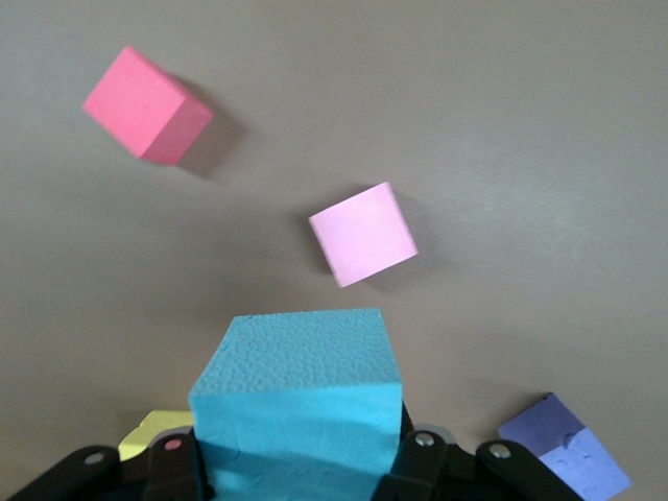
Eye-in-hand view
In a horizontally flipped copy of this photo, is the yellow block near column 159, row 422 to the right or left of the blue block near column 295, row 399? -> Right
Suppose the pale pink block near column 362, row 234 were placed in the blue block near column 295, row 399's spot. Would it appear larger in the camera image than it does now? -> Yes
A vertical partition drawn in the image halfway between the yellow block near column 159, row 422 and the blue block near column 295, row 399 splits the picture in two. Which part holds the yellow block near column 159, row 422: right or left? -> Left
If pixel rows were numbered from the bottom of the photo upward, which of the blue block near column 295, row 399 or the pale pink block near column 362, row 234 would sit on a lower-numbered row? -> The blue block
